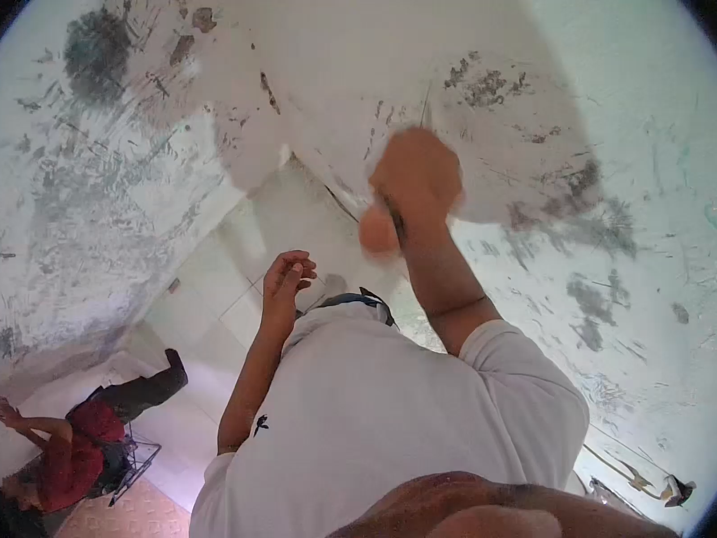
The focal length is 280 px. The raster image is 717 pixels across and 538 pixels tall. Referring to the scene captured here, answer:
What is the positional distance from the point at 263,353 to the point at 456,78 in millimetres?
445

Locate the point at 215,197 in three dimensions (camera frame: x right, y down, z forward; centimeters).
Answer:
(-61.8, -31.4, 105.4)

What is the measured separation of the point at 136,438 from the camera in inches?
45.77

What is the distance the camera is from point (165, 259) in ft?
3.604

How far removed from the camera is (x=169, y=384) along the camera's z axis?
50.20 inches

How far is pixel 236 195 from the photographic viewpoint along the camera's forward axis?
4.051 ft

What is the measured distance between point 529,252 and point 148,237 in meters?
1.156

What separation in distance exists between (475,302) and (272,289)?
302mm

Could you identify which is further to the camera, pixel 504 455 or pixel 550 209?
pixel 550 209

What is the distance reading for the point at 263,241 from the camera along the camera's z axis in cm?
137.1

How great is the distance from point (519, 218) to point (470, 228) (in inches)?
5.75

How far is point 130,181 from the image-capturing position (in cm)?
53.3

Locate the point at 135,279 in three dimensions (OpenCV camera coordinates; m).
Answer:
(-0.991, 0.042, 0.930)

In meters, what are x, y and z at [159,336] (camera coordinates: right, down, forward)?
(-1.204, 0.404, 1.316)

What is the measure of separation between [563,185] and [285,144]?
4.131 feet

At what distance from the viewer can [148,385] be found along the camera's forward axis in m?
1.220

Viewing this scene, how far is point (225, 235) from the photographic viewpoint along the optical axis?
1335mm

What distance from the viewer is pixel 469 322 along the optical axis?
366 millimetres

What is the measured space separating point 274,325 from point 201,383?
138.3 centimetres
